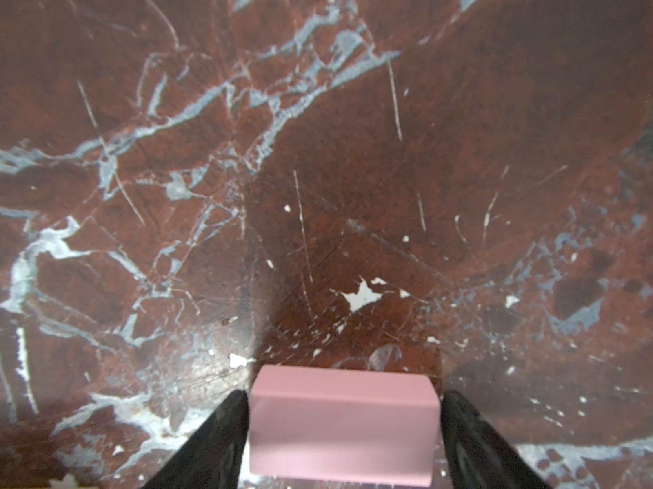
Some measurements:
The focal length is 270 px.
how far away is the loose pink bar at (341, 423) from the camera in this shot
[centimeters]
Approx. 9 cm

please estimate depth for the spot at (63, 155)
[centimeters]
Approx. 9 cm

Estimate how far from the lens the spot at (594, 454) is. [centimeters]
Approx. 10 cm

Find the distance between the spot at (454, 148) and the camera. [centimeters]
Approx. 9 cm

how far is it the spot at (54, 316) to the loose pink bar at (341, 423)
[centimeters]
Approx. 11 cm

